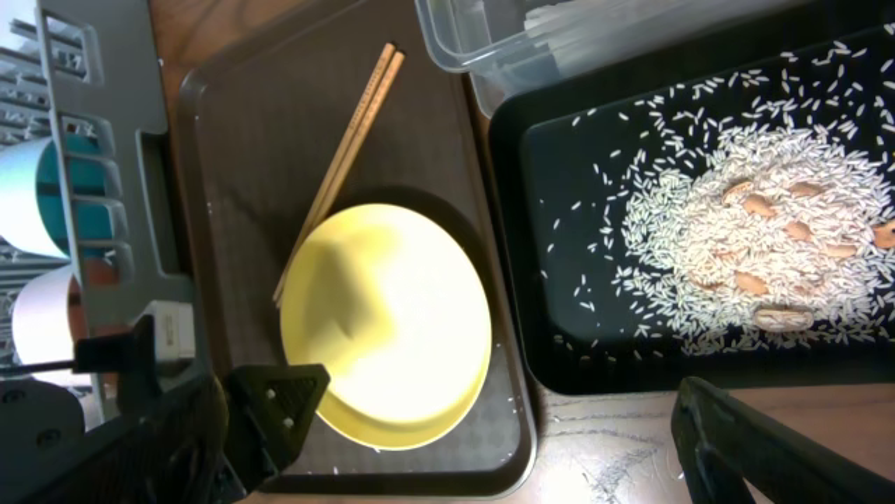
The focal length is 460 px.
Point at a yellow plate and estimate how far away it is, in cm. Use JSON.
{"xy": [383, 312], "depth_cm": 36.3}
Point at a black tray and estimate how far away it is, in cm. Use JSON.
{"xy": [541, 158], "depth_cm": 31.6}
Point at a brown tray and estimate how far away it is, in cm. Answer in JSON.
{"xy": [269, 98], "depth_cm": 41.6}
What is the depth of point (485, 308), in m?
0.321
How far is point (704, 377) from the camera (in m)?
0.272
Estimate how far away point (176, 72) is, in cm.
47.2
